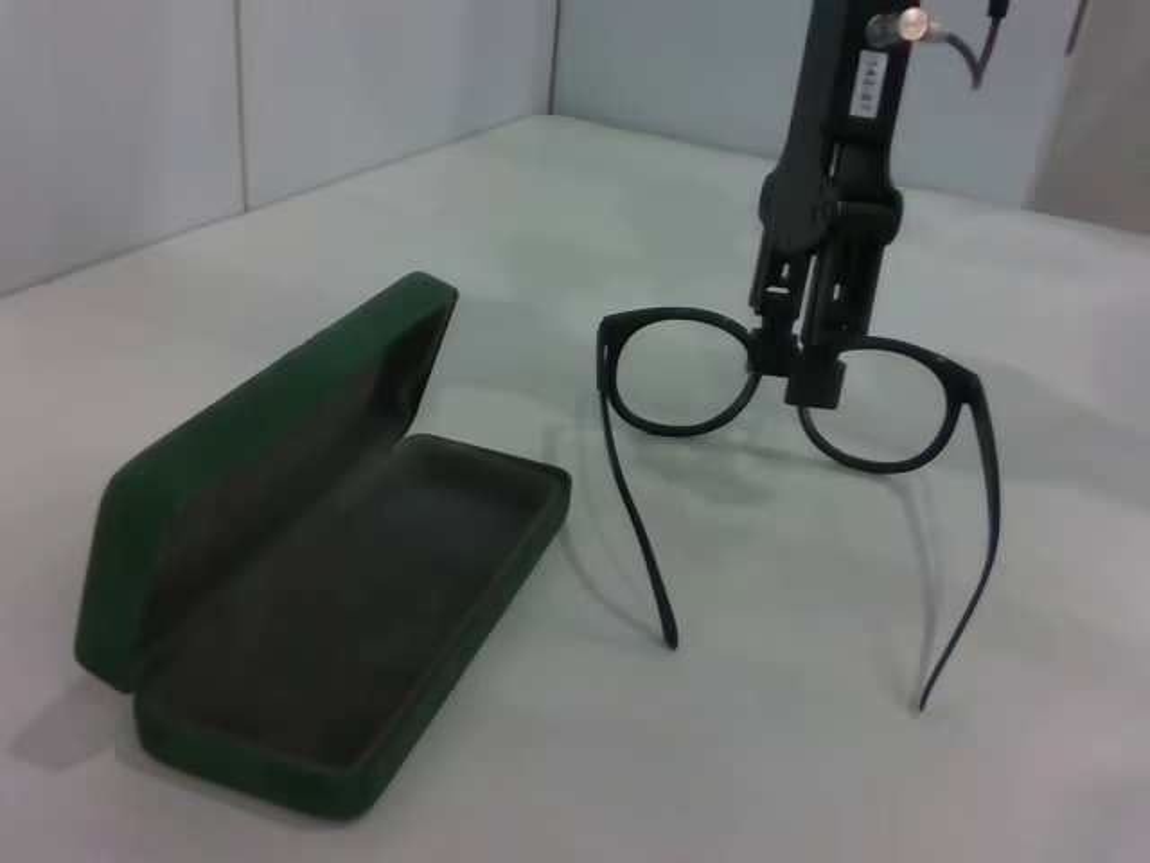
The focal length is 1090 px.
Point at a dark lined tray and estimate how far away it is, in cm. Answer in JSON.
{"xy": [315, 612], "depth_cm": 31.7}
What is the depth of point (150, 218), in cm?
55.6
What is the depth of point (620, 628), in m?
0.337
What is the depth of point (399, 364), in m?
0.348
